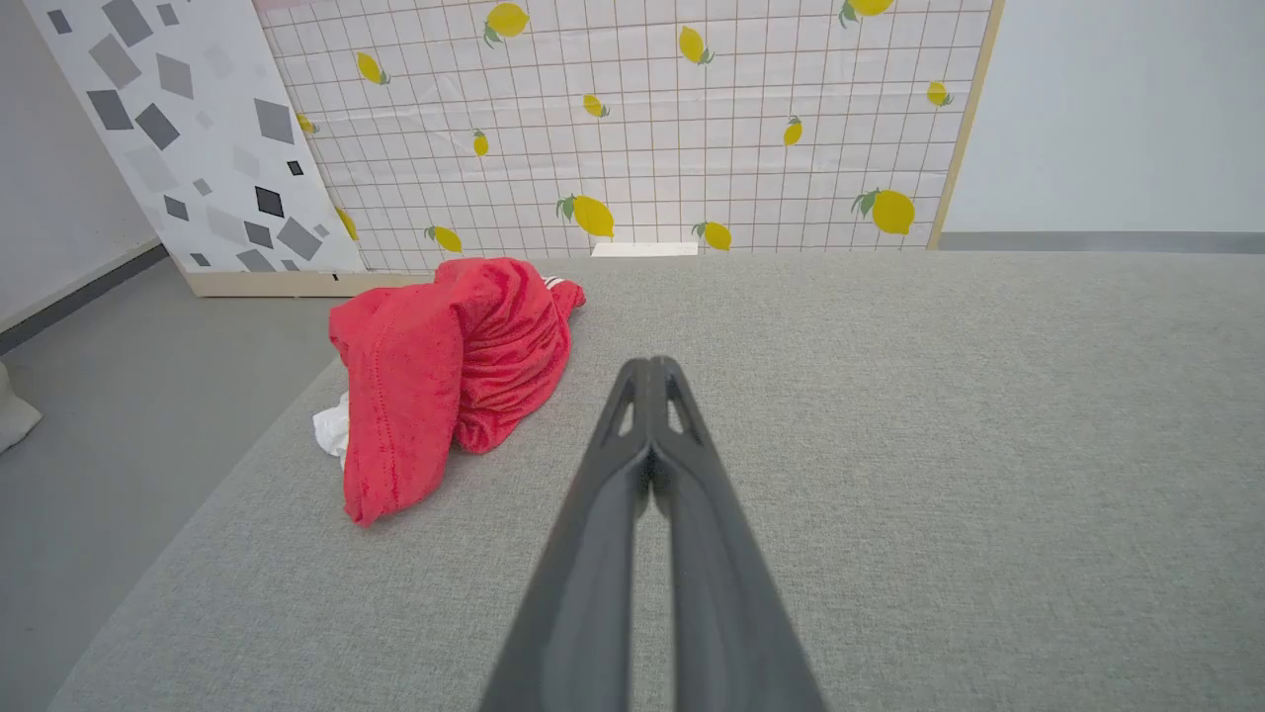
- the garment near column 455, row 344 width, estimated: 108 mm.
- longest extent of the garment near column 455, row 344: 166 mm.
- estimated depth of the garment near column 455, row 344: 255 mm.
